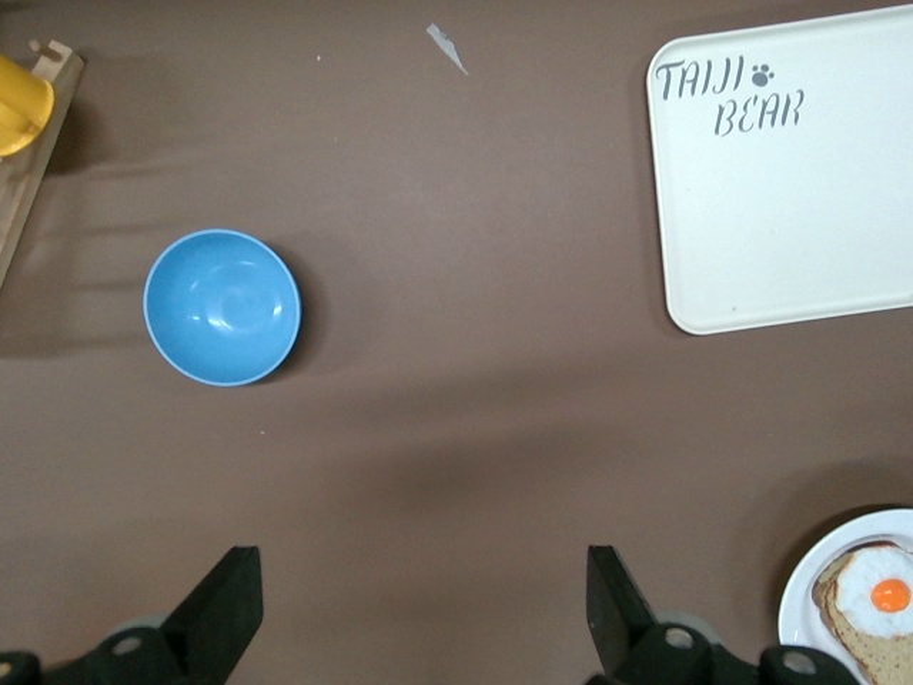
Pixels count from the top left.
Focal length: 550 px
- est. distance the white plate seen at (801,627) to the blue bowl seen at (220,298): 65 centimetres
- the blue bowl seen at (220,298) breadth: 14 centimetres
- estimated depth of the white plate seen at (801,627): 55 centimetres
